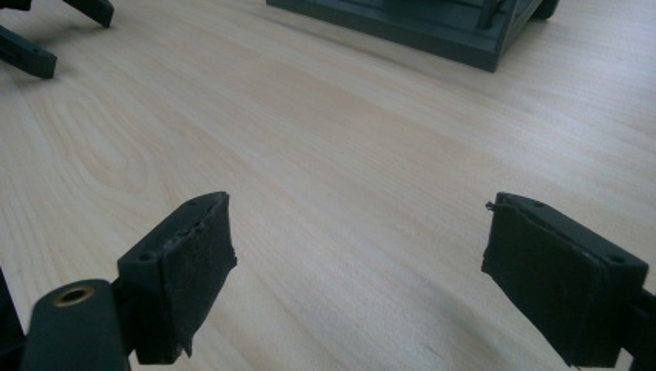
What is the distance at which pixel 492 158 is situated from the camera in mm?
163

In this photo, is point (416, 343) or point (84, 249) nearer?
point (416, 343)

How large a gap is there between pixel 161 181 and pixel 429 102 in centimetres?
15.4

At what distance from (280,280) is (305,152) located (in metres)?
0.072

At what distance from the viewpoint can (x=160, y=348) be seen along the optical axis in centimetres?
6.6

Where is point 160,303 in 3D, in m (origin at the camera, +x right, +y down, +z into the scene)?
(-0.032, 0.022, 0.063)

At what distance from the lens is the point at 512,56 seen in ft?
0.732

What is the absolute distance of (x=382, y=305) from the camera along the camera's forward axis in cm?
12.0

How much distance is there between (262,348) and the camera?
113 millimetres

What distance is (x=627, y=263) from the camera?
6.1 centimetres

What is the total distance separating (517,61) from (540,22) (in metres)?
0.064

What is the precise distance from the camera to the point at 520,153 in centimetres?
16.3

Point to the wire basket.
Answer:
[432, 27]

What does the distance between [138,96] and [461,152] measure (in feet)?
0.698

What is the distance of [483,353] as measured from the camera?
0.106m

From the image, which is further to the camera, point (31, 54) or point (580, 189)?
point (31, 54)

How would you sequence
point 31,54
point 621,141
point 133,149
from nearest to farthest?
point 621,141
point 133,149
point 31,54

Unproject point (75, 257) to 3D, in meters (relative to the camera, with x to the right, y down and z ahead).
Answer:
(-0.110, 0.031, 0.145)
